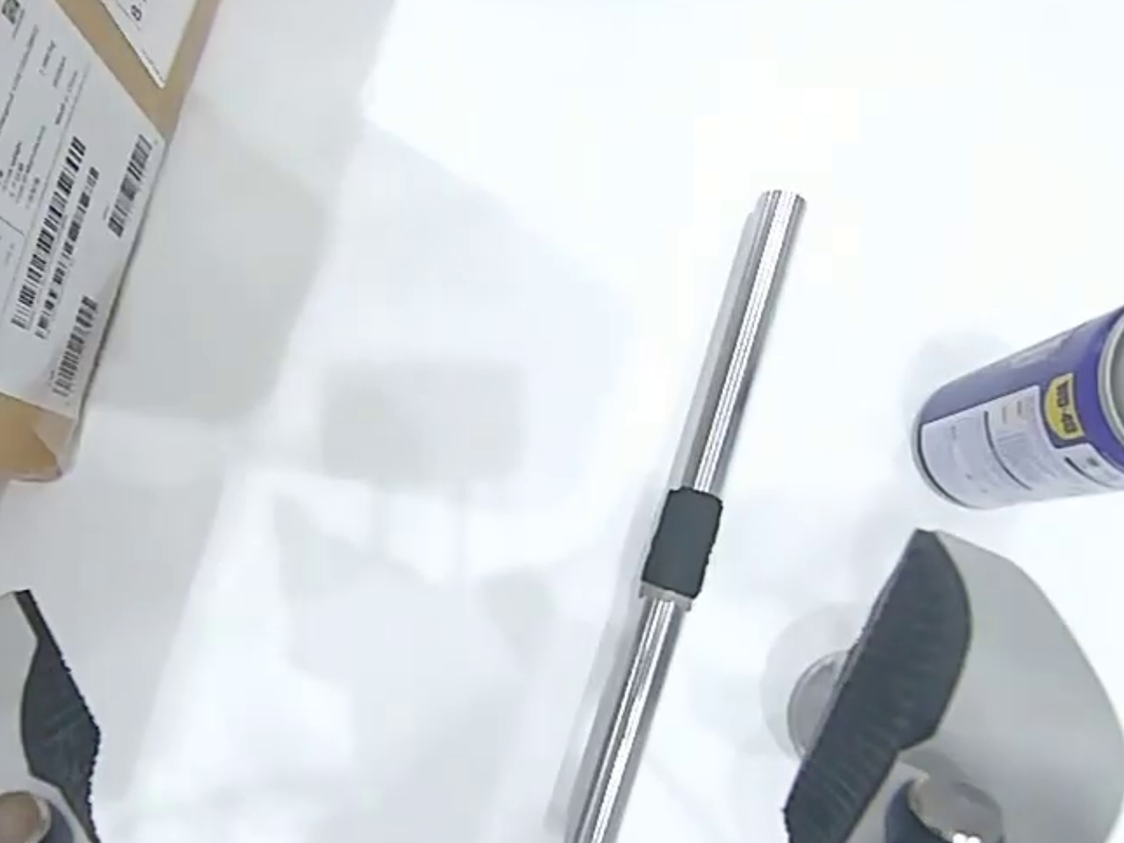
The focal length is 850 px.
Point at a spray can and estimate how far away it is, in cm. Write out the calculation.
Position in the image: (1088, 416)
Edges: (1080, 325), (1121, 487)
Size in the image = √((1121 − 1080)² + (487 − 325)²) = 167 px
Physical size ≈ 4.0 cm
Depth = focal length × physical size / size in the image = 850 × 4.0 / 167 = 20.4 cm
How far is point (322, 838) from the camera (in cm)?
27.8
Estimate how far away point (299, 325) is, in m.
0.285
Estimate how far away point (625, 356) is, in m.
0.282
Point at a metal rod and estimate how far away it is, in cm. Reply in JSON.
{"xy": [688, 524], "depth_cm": 26.4}
